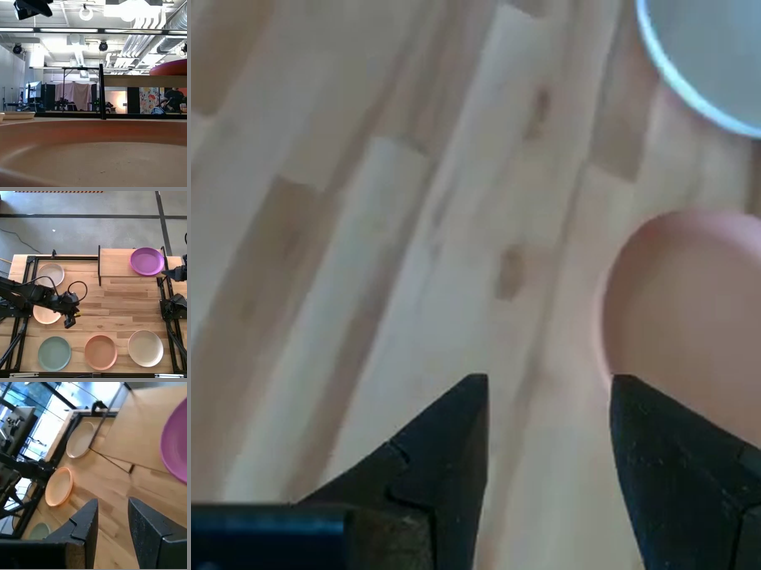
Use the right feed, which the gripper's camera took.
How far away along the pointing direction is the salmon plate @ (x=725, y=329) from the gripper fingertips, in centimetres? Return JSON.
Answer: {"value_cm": 25.1}
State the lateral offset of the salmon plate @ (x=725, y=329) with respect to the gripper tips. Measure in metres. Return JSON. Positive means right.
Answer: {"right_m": 0.140}
